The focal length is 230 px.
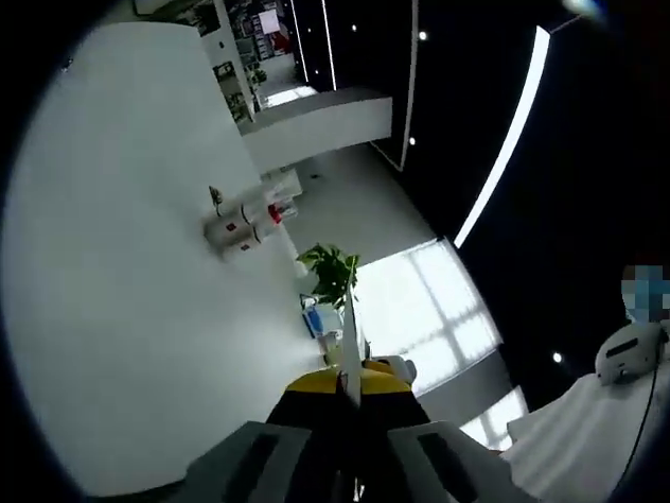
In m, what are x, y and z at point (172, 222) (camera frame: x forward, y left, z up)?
(0.243, 0.220, 0.043)

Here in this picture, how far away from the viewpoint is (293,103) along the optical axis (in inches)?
101.76

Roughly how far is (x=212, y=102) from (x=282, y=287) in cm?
72.8

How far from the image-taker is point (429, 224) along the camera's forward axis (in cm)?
307.1

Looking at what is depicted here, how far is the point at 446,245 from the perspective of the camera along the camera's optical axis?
9.492 feet

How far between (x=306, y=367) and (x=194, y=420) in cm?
56.3

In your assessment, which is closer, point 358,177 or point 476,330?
point 476,330

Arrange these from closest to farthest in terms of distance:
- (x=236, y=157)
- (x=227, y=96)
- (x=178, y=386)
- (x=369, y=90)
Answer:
1. (x=178, y=386)
2. (x=236, y=157)
3. (x=369, y=90)
4. (x=227, y=96)

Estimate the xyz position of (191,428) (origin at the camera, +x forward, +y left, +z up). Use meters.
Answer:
(0.124, 0.136, -0.158)

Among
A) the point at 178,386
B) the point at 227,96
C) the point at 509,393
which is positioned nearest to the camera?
the point at 178,386

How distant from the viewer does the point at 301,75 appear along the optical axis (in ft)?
14.81

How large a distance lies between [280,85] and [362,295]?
17.758 feet

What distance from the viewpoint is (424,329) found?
7.987 ft

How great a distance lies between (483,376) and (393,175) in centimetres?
331.3

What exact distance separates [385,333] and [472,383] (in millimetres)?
1336

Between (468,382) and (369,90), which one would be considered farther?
(369,90)

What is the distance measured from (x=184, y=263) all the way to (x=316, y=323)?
81.7cm

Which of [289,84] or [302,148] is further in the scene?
[289,84]

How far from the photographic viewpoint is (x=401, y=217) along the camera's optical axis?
10.334 feet

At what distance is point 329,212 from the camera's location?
10.572 ft

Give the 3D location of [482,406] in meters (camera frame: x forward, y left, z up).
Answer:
(1.812, -1.823, -1.907)

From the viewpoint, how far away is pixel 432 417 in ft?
6.21

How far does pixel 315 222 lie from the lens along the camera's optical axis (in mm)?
3167
